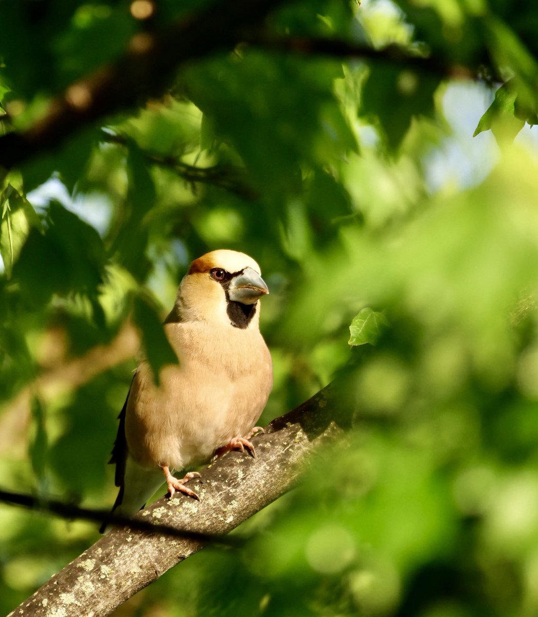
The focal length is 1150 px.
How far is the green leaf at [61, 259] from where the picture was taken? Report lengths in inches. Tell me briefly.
From the lens, the green leaf at [61, 259] is about 23.4 in away.

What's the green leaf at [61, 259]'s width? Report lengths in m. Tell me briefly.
To fit around the green leaf at [61, 259], the fingers should spread 0.050 m.

